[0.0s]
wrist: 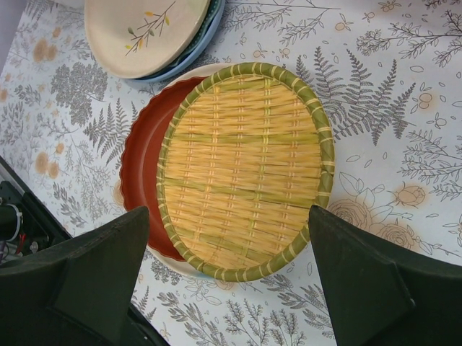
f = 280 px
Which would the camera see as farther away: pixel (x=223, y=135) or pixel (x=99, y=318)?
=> In terms of distance to the camera, between pixel (x=223, y=135) and pixel (x=99, y=318) the larger belongs to pixel (x=223, y=135).
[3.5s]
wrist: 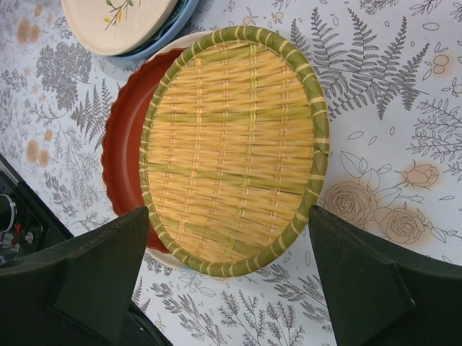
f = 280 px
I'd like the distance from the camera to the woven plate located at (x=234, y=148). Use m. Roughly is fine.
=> From where the picture was taken, the woven plate located at (x=234, y=148) is about 0.20m away.
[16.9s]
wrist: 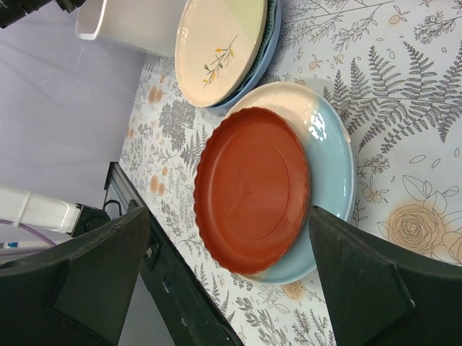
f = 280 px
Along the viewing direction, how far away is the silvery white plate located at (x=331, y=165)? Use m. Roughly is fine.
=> The camera's distance to the silvery white plate located at (x=331, y=165) comes out to 0.24m.
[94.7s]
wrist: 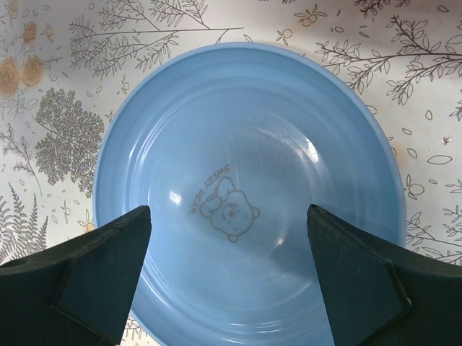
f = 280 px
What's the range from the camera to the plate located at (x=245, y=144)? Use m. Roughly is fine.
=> The camera sees the plate located at (x=245, y=144) at a depth of 0.19m.
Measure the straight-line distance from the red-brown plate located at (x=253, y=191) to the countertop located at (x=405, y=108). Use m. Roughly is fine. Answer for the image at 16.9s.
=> A straight line from the red-brown plate located at (x=253, y=191) to the countertop located at (x=405, y=108) would be 0.16m long.
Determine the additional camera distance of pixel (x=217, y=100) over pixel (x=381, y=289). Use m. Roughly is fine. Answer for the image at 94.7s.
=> Along the optical axis, pixel (x=217, y=100) is offset behind pixel (x=381, y=289) by 0.12m.
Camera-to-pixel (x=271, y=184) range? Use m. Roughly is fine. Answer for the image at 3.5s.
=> In camera coordinates, pixel (x=271, y=184) has a depth of 0.18m.
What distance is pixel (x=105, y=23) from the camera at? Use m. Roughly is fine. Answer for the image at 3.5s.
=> From where the picture was taken, pixel (x=105, y=23) is about 0.33m away.
